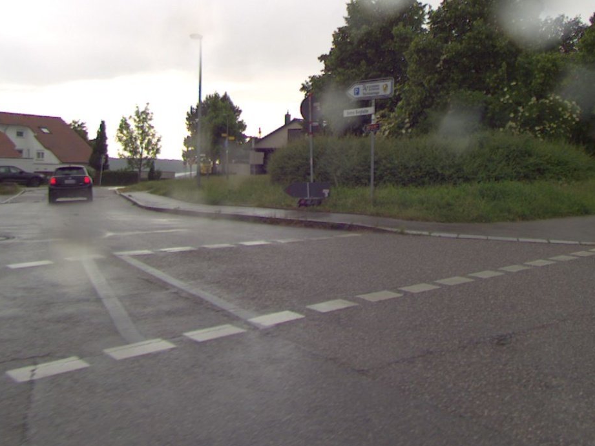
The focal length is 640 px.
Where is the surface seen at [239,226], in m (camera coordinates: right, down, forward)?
(-1.07, 0.06, 11.81)

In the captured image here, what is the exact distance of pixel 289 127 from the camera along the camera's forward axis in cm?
6893

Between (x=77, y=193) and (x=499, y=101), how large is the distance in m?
16.6

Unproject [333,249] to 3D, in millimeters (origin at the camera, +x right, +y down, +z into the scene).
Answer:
(520, 358, 9506)

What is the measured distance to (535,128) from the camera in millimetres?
22779

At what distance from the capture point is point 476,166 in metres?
17.9

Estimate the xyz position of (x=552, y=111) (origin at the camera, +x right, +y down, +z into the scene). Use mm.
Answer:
(9159, -3880, 23255)

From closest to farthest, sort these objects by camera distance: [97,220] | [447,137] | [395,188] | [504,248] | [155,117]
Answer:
[504,248] → [97,220] → [395,188] → [447,137] → [155,117]

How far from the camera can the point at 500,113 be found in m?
23.4

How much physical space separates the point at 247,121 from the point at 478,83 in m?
39.2

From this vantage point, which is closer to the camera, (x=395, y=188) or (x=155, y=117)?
(x=395, y=188)

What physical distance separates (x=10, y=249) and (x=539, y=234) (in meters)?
8.67

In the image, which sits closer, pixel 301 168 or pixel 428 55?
pixel 301 168

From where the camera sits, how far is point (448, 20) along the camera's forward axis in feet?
85.0

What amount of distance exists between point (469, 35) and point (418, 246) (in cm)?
1670

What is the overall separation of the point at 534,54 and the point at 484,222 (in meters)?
13.5

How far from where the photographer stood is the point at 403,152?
18780 mm

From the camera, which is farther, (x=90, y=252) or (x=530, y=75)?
(x=530, y=75)

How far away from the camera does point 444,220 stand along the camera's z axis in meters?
13.4

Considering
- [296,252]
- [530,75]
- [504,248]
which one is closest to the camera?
[296,252]

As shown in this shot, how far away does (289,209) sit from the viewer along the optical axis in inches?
567

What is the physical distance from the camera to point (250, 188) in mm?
18171

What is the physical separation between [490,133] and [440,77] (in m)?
6.29
